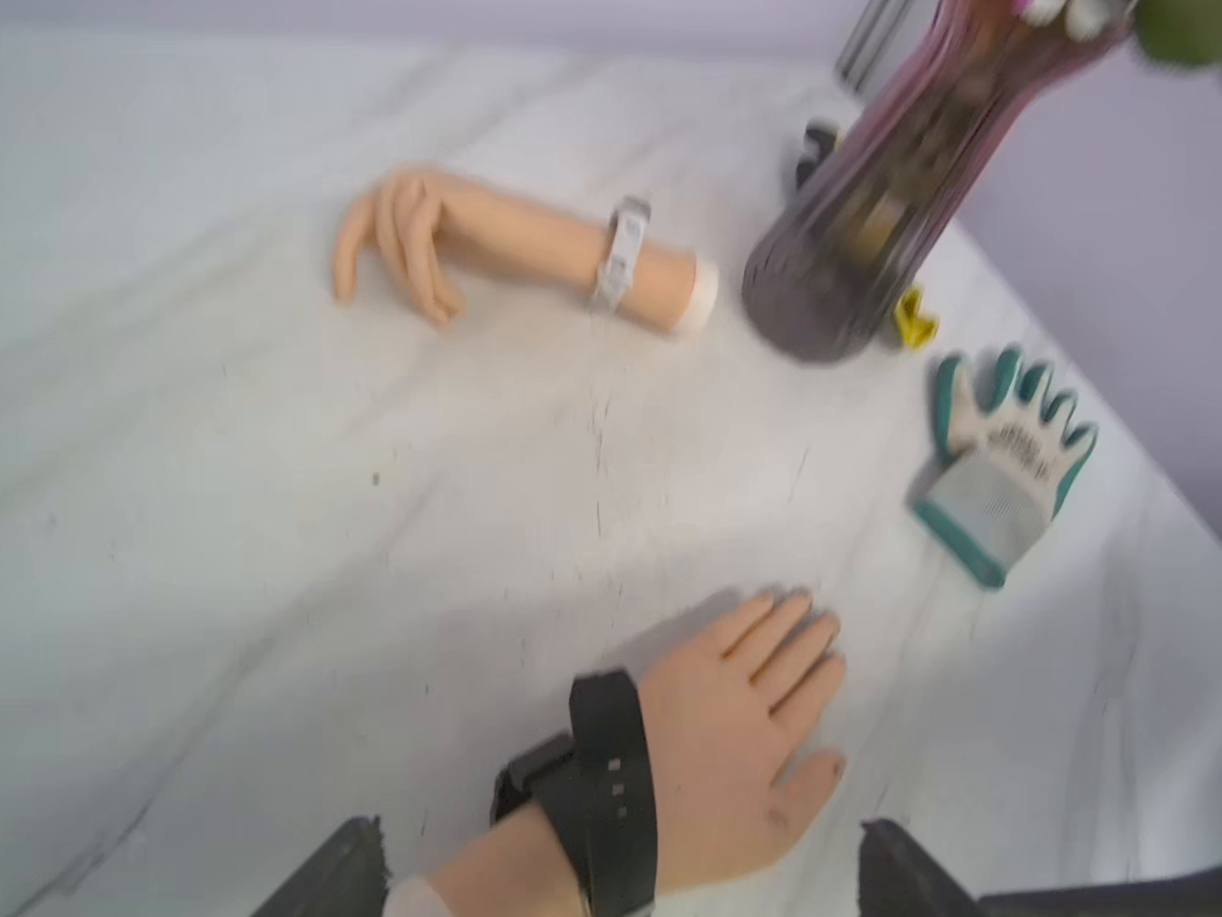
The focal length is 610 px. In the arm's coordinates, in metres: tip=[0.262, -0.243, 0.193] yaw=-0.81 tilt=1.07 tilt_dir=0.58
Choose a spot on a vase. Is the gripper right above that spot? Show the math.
Vase: pixel (833, 267)
Going straight down, the gripper lands at: (514, 890)
Offset right in the image ≈ 0.171 m
Offset up in the image ≈ 0.327 m
Image right, in the arm's axes = (cos(yaw), sin(yaw)) = (cos(-0.81), sin(-0.81)) = (0.689, -0.724)
Image up, in the arm's axes = (-sin(yaw), cos(yaw)) = (0.724, 0.689)
Move = offset right * image right + offset up * image up = 0.171 * (0.689, -0.724) + 0.327 * (0.724, 0.689) = (0.355, 0.101) m
New position = tip + move = (0.262, -0.243) + (0.355, 0.101) = (0.617, -0.142) m
Length of the move = sqrt(0.355^2 + 0.101^2) = 0.369 m
Lined up (within 0.02 m)? 0.369 >= 0.02, so no
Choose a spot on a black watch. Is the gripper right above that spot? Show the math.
Black watch: pixel (584, 774)
Going straight down, the gripper lands at: (514, 890)
Offset right in the image ≈ 0.013 m
Offset up in the image ≈ 0.027 m
Image right, in the arm's axes = (cos(yaw), sin(yaw)) = (cos(-0.81), sin(-0.81)) = (0.689, -0.724)
Image up, in the arm's axes = (-sin(yaw), cos(yaw)) = (0.724, 0.689)
Move = offset right * image right + offset up * image up = 0.013 * (0.689, -0.724) + 0.027 * (0.724, 0.689) = (0.029, 0.009) m
New position = tip + move = (0.262, -0.243) + (0.029, 0.009) = (0.291, -0.234) m
Length of the move = sqrt(0.029^2 + 0.009^2) = 0.030 m
Lined up (within 0.02 m)? 0.030 >= 0.02, so no
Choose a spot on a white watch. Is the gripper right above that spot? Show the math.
White watch: pixel (633, 213)
Going straight down, the gripper lands at: (514, 890)
Offset right in the image ≈ 0.032 m
Offset up in the image ≈ 0.300 m
Image right, in the arm's axes = (cos(yaw), sin(yaw)) = (cos(-0.81), sin(-0.81)) = (0.689, -0.724)
Image up, in the arm's axes = (-sin(yaw), cos(yaw)) = (0.724, 0.689)
Move = offset right * image right + offset up * image up = 0.032 * (0.689, -0.724) + 0.300 * (0.724, 0.689) = (0.239, 0.184) m
New position = tip + move = (0.262, -0.243) + (0.239, 0.184) = (0.501, -0.059) m
Length of the move = sqrt(0.239^2 + 0.184^2) = 0.302 m
Lined up (within 0.02 m)? 0.302 >= 0.02, so no
